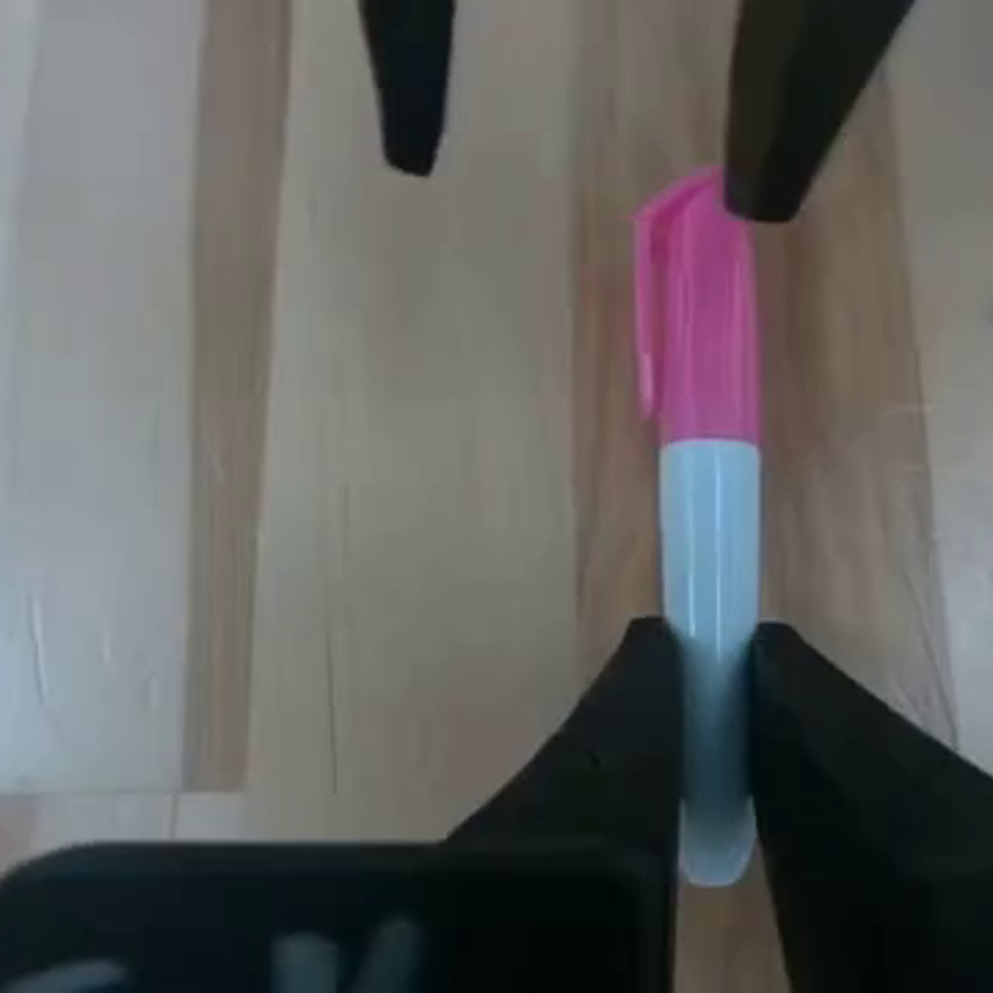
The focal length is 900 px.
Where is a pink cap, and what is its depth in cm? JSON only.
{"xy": [693, 238], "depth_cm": 10.8}
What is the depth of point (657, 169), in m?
0.116
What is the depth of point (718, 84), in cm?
11.8
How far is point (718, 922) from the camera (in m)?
0.098
